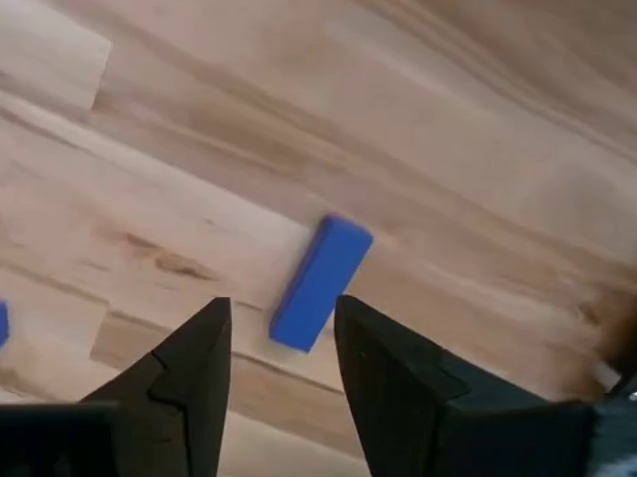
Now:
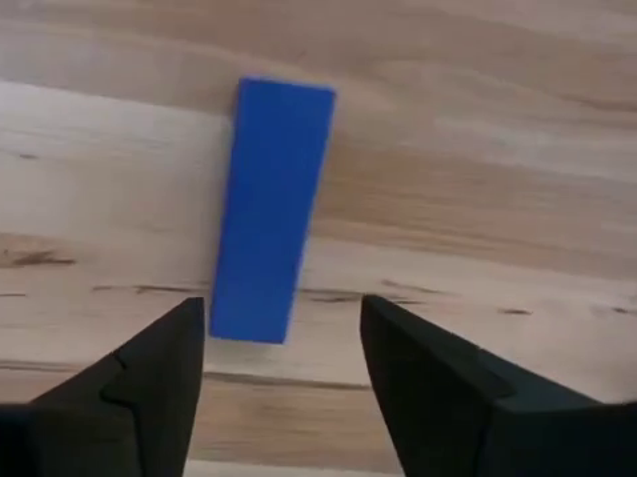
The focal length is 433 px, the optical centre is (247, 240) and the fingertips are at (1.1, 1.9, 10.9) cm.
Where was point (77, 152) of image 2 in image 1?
[234, 226]
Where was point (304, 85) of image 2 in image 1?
[358, 227]
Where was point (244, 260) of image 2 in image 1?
[303, 304]
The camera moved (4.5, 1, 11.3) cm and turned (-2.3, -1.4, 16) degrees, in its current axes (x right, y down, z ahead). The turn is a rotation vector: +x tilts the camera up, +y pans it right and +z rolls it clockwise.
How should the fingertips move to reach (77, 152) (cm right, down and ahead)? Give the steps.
Same point in image 1: (234, 226)
Lens distortion: small
Without the rotation = (234, 226) rotated by (2.3, 1.4, -16) degrees = (239, 211)
Parallax in x = 239 − 77 = 162 px
Pixels from centre = 239 − 247 = -8 px
Depth = (focal length × move right − pixels from centre × move ahead) / parallax = (433 × 4.5 − (-8) × 11.3) / 162 = (1948.5 − (-90.4)) / 162 = 2038.9 / 162 = 12.6 cm
Right of the camera = (x − centre x) × depth / focal length = (77 − 247) × 12.6 / 433 = -4.9 cm
Down from the camera = (y − centre y) × depth / focal length = (152 − 240) × 12.6 / 433 = -2.6 cm
Offset = (right, down, depth) − fingertips = (-4.9, -2.6, 12.6) − (1.1, 1.9, 10.9) = (-6.0, -4.5, 1.7) cm
Would the fingertips close on that exact spot? no
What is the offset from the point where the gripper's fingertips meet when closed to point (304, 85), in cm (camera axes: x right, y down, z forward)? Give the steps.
Same point in image 1: (358, 227)
Lens distortion: small
Without the rotation = (358, 227) rotated by (2.3, 1.4, -16) degrees = (359, 178)
Parallax in y = 178 − 85 = 93 px
Pixels from centre = 178 − 240 = -62 px
Depth = (focal length × move down − pixels from centre × move ahead) / parallax = (433 × 1 − (-62) × 11.3) / 93 = (433 − (-700.6)) / 93 = 1133.6 / 93 = 12.2 cm
Right of the camera = (x − centre x) × depth / focal length = (304 − 247) × 12.2 / 433 = 1.6 cm
Down from the camera = (y − centre y) × depth / focal length = (85 − 240) × 12.2 / 433 = -4.4 cm
Offset = (right, down, depth) − fingertips = (1.6, -4.4, 12.2) − (1.1, 1.9, 10.9) = (0.5, -6.3, 1.3) cm
Would the fingertips close on that exact spot? no
